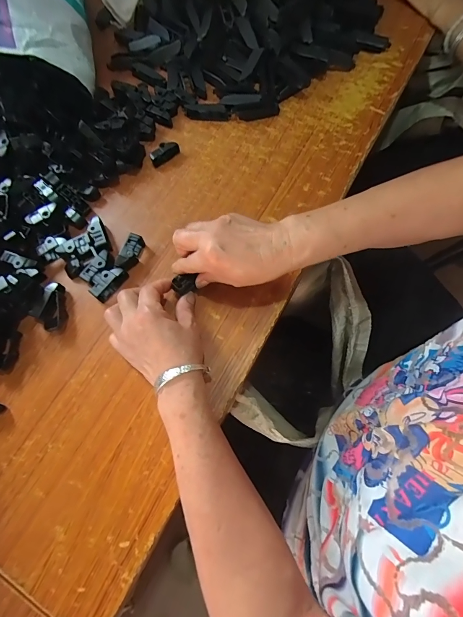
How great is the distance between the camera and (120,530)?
322 mm

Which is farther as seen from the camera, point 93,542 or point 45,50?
point 45,50

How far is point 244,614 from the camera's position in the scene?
232 mm

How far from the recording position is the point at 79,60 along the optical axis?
0.464 metres

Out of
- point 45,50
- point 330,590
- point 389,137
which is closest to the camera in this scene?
point 330,590

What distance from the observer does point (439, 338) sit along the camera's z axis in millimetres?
296

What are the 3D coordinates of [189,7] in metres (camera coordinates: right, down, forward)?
(-0.068, -0.486, 0.508)

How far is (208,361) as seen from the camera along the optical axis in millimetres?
380

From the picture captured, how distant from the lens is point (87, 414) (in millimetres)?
363

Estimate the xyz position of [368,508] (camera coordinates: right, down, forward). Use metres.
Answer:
(0.098, 0.143, 0.226)

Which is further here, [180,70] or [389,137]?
[389,137]

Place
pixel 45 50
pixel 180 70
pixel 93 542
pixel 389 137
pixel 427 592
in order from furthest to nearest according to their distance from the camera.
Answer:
pixel 389 137 → pixel 180 70 → pixel 45 50 → pixel 93 542 → pixel 427 592

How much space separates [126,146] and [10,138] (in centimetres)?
15.3

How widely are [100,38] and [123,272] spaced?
1.606 feet

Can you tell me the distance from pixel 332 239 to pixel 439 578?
0.842 ft

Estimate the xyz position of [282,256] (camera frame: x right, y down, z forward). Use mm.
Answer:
(52, -53, 321)

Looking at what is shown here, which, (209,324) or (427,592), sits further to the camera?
(209,324)

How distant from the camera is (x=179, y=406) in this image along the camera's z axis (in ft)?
1.011

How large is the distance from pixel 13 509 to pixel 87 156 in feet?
1.451

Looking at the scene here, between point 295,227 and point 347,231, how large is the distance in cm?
5.1

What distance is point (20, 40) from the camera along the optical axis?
16.06 inches

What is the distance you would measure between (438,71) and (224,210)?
0.619 meters

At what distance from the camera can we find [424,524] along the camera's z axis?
0.181m
